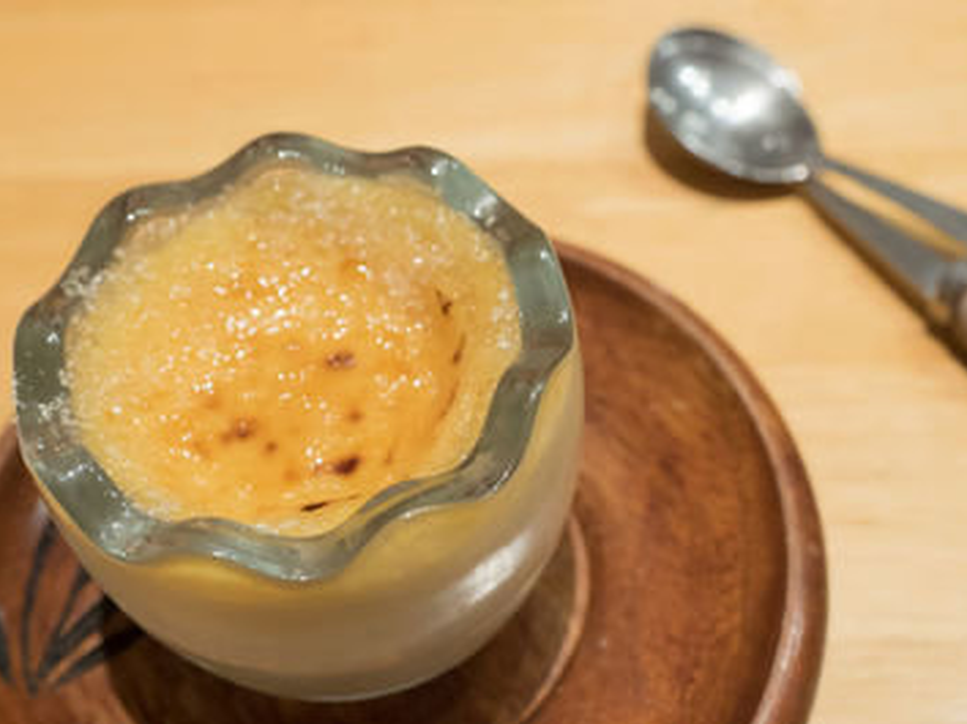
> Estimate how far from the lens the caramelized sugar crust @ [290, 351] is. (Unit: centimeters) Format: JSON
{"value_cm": 21.1}
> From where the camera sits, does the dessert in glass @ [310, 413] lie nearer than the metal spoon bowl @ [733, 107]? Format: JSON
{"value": true}
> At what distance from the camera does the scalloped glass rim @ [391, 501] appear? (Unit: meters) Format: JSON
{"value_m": 0.177}
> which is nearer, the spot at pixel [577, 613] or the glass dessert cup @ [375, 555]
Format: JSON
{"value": "glass dessert cup @ [375, 555]"}
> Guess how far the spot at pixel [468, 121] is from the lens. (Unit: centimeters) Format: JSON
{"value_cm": 30.7}
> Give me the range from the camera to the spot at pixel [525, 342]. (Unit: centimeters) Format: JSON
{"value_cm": 19.4}
